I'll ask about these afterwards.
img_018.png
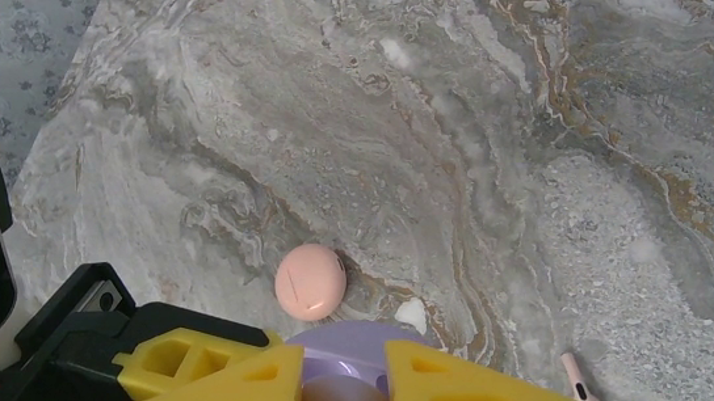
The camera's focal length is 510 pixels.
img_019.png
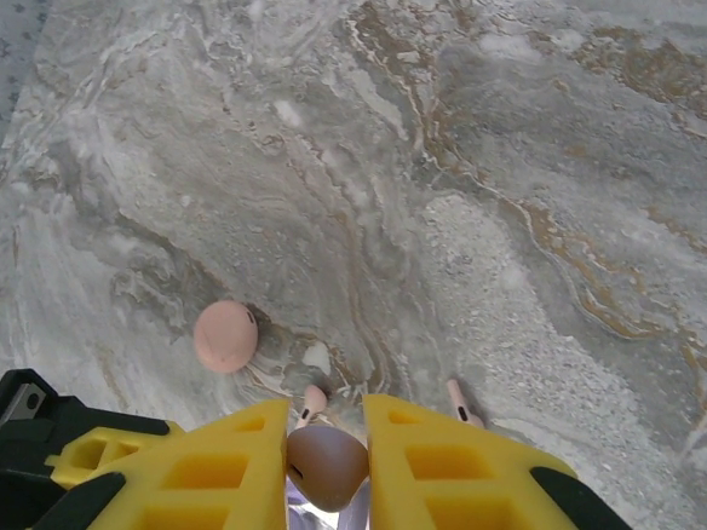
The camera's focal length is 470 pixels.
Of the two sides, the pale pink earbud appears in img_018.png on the right.
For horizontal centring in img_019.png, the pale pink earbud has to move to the left.
